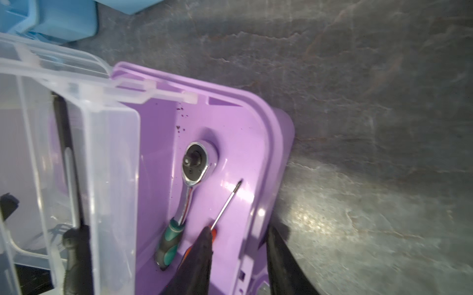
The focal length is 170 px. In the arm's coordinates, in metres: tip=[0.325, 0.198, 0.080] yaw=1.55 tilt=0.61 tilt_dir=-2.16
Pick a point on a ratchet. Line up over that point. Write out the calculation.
Ratchet: pixel (195, 164)
Going straight down, the gripper lands at: (243, 231)
Error right in the image ≈ -0.063 m
Error up in the image ≈ 0.025 m
Image right, in the arm's axes = (cos(yaw), sin(yaw)) = (cos(1.55), sin(1.55)) = (0.021, 1.000)
Image up, in the arm's axes = (-sin(yaw), cos(yaw)) = (-1.000, 0.021)
Move = error right × image right + error up × image up = -0.063 × (0.021, 1.000) + 0.025 × (-1.000, 0.021) = (-0.026, -0.062) m
New position = tip + move = (0.325, 0.198) + (-0.026, -0.062) = (0.299, 0.136) m
Distance to move = √((-0.026)² + (-0.062)²) = 0.067 m
Already lined up (within 0.02 m)? 0.067 ≥ 0.02, so no
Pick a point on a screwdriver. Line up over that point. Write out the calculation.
Screwdriver: pixel (228, 200)
Going straight down, the gripper lands at: (243, 231)
Error right in the image ≈ -0.043 m
Error up in the image ≈ -0.013 m, ignoring height (the point only appears above the landing spot because of the viewpoint)
Image right, in the arm's axes = (cos(yaw), sin(yaw)) = (cos(1.55), sin(1.55)) = (0.021, 1.000)
Image up, in the arm's axes = (-sin(yaw), cos(yaw)) = (-1.000, 0.021)
Move = error right × image right + error up × image up = -0.043 × (0.021, 1.000) + (-0.013) × (-1.000, 0.021) = (0.012, -0.043) m
New position = tip + move = (0.325, 0.198) + (0.012, -0.043) = (0.337, 0.155) m
Distance to move = √(0.012² + (-0.043)²) = 0.045 m
Already lined up (within 0.02 m)? 0.045 ≥ 0.02, so no
